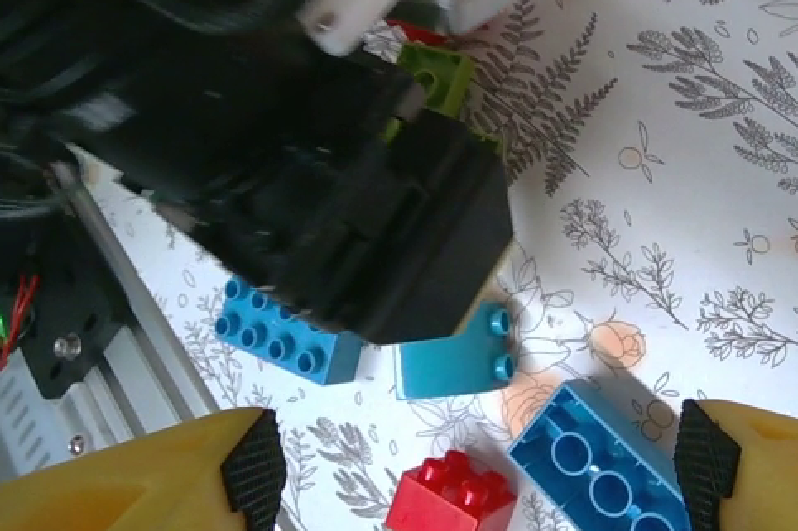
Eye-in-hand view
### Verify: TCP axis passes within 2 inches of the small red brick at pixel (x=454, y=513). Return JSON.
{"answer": false}

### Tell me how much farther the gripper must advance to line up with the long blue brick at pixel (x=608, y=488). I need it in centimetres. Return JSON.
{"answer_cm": 7}

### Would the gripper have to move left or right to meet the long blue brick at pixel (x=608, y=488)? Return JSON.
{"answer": "right"}

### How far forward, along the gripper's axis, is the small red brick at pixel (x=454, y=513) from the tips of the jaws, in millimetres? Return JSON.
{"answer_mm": 72}

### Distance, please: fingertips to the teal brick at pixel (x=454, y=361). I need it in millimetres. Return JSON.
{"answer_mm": 130}

